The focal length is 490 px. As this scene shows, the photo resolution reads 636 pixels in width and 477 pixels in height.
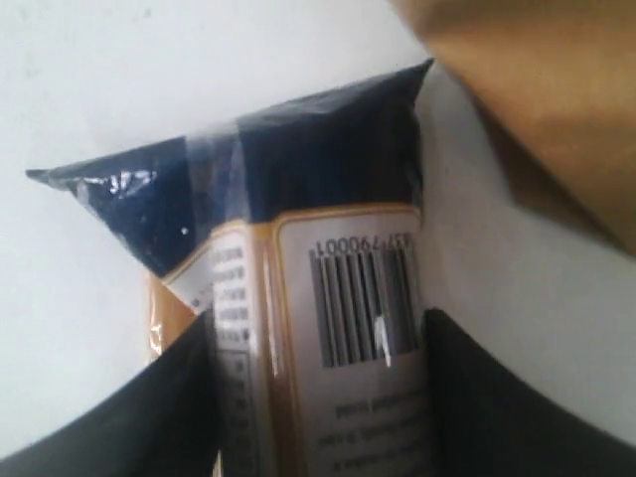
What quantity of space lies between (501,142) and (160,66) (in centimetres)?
9.8

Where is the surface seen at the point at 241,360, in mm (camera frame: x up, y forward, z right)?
(-27, 91, -14)

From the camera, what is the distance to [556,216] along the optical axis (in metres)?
0.135

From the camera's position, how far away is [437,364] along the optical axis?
9.8 centimetres

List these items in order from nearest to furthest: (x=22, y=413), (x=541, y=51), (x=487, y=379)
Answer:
(x=487, y=379)
(x=541, y=51)
(x=22, y=413)

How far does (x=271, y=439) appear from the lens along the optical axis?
88 mm

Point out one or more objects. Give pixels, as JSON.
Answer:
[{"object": "packet", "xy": [338, 258]}]

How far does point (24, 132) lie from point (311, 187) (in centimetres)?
9.2

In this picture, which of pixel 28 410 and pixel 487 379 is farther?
pixel 28 410

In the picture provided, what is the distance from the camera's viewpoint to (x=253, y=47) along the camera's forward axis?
0.139 meters

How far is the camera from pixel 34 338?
129 mm

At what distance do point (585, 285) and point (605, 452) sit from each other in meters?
0.080

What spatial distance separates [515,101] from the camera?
4.76 inches

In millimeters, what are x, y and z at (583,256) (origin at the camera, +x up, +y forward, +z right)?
(-11, 134, 72)

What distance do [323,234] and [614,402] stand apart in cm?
9.8

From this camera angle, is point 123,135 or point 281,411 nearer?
point 281,411

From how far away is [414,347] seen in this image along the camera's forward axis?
9.3 cm

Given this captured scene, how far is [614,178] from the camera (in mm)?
118
